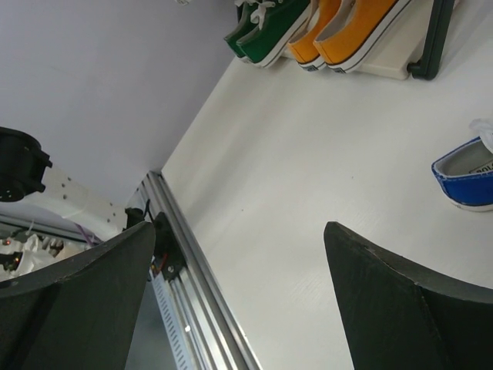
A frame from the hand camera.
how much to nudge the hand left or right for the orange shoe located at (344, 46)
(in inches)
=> Close to 6.0 inches to the right.
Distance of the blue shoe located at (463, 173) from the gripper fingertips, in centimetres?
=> Looks like 26.4 centimetres.
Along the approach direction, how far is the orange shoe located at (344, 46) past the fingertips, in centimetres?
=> About 36.7 centimetres along the axis.
